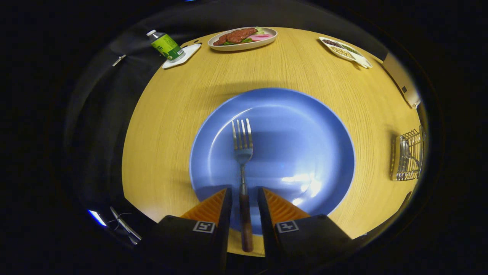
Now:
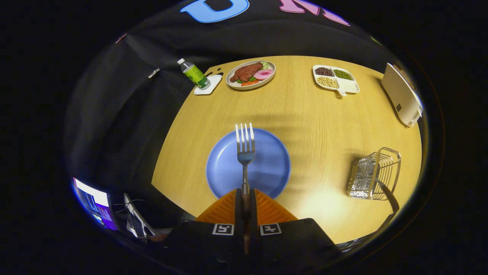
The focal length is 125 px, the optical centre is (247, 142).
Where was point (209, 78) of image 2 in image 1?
[183, 49]
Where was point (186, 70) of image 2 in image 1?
[155, 41]
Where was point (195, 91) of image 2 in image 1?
[164, 66]
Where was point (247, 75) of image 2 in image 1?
[238, 36]
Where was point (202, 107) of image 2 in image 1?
[173, 80]
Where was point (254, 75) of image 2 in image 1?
[249, 37]
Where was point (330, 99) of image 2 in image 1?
[351, 68]
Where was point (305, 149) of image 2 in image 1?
[352, 125]
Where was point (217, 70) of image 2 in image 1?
[194, 42]
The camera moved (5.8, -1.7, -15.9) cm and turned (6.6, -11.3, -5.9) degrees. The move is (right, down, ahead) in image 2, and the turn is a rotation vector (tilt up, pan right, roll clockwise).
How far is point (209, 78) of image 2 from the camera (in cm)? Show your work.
Match in image 1: (183, 49)
Lens distortion: too large to triangulate
Estimated depth: about 55.9 cm
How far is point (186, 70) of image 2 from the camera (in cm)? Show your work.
Match in image 1: (155, 41)
Lens distortion: too large to triangulate
Estimated depth: about 39.6 cm
